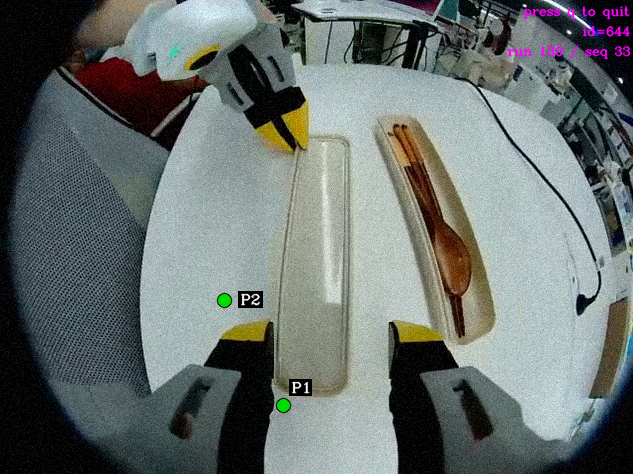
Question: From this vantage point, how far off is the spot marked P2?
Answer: Estimated at 14.6 cm.

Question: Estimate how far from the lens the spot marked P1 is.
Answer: I'd estimate 11.4 cm.

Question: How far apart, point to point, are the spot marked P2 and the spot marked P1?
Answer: roughly 9.6 cm

